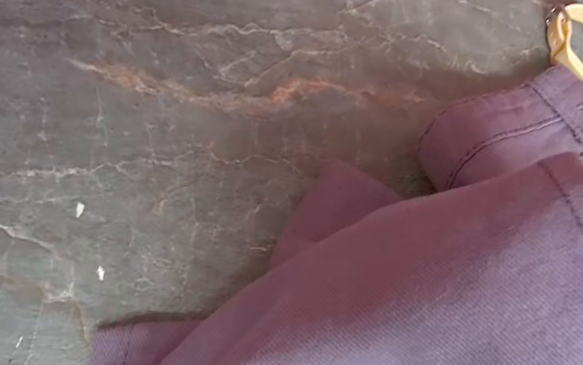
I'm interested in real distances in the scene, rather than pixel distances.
Operator: Based on this photo, what's the distance between the point at column 25, row 34 and the point at column 240, row 270? Roughly is fine.
Robot: 14 centimeters
Operator: Can you tell me whether the point at column 382, row 252 or the point at column 118, row 0 is closer to the camera?
Robot: the point at column 382, row 252
Operator: What's the straight distance from the point at column 50, row 208 over to the point at column 118, row 0? Roughly is fine.
Robot: 10 centimeters
Operator: What's the range from the camera to the point at column 351, row 351? Roughly is fine.
Robot: 16 centimeters
Operator: I'm wondering how far the point at column 428, row 104 is from the point at column 351, row 351. Roughly is fine.
Robot: 19 centimeters
Operator: What's the camera depth reading for the point at column 240, row 270? Roughly is fine.
Robot: 26 centimeters
Operator: Estimate depth: the point at column 428, row 104. Roughly is fine.
Robot: 31 centimeters
Operator: 10 centimeters: is the point at column 25, row 34 farther than that from the camera? Reply YES or NO.
Robot: YES
